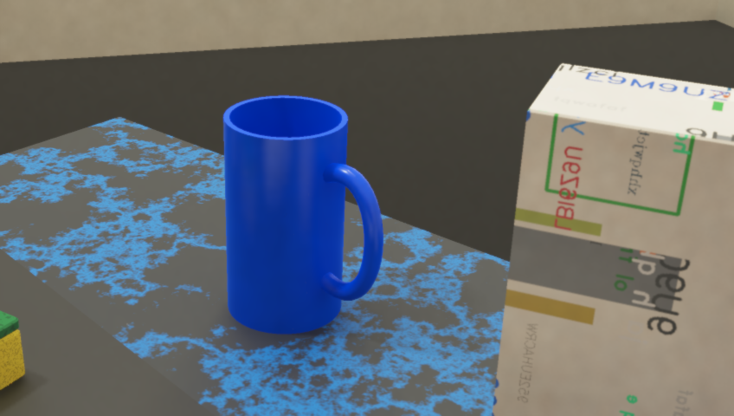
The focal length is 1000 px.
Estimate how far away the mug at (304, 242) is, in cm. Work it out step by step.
Actual span ~ 12.9 cm
Endpoints: (301, 97), (306, 331)
Span in pixels = sqrt((306 - 301)**2 + (331 - 97)**2) = 234 px
Depth = focal length * actual span / span in pixels = 1000 * 12.9 / 234 = 55.1 cm
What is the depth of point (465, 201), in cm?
259.6
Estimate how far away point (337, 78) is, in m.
3.452
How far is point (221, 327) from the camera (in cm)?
55.6
